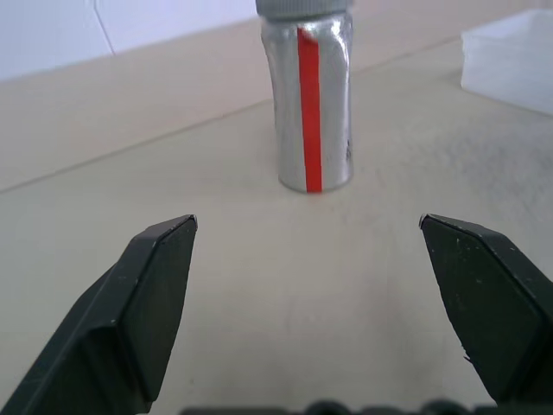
### Along the viewing direction, how far away is the spot at [477, 322] (cm)?
The spot at [477, 322] sits about 7.5 cm away.

### For this photo, is the jar at [310, 104] or the spot at [509, 289] closer to the camera?
That's the spot at [509, 289].

### Kindly provide the distance between the jar at [310, 104] and the spot at [477, 322]. (Unit: cm)
14.8 cm or so.

### Compute the depth of the spot at [164, 290] in camera coordinates. (Unit: cm)
Approximately 7.4 cm.

### Estimate how far from the lens the spot at [317, 127] is. (Unit: cm)
The spot at [317, 127] sits about 20.1 cm away.

### Which is the more distant of the spot at [323, 387] and the spot at [333, 17]?
The spot at [333, 17] is deeper.

### Give me the range from the camera to the spot at [305, 56]. (Unit: cm)
It's about 17.7 cm away.

### What distance separates the spot at [305, 56] from the spot at [323, 387] (cm)?
approx 15.5 cm

